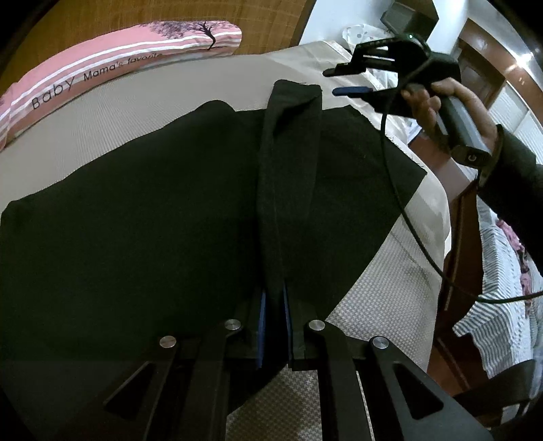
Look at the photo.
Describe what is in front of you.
A black garment is spread out on a beige fabric surface, with a pink and white fabric item lying behind it. On the right, a hand in a dark sleeve holds a black gripper device with a cable hanging from it. The dark fingers of your own gripper are visible at the bottom edge.
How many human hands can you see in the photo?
You can see one human hand.
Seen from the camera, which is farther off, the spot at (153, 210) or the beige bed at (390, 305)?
the beige bed
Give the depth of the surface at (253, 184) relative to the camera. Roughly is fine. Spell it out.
sixteen centimetres
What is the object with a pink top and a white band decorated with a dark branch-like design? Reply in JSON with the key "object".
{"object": "folded fabric item"}
